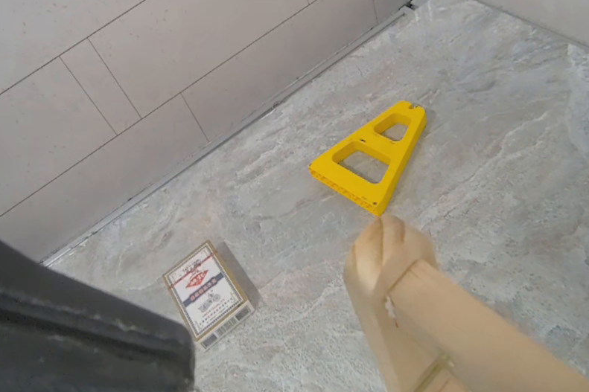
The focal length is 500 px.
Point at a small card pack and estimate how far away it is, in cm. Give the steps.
Position in the image: (209, 294)
Edge pixels: (182, 261), (234, 327)
Size in pixels = √((234 - 182)² + (327 - 261)²) = 84 px
Physical size ≈ 8.6 cm
Distance from the camera = focal length · physical size / size in pixels = 500 · 8.6 / 84 = 51.2 cm
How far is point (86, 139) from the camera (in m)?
0.639
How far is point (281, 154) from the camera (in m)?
0.596
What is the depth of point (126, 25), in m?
0.597
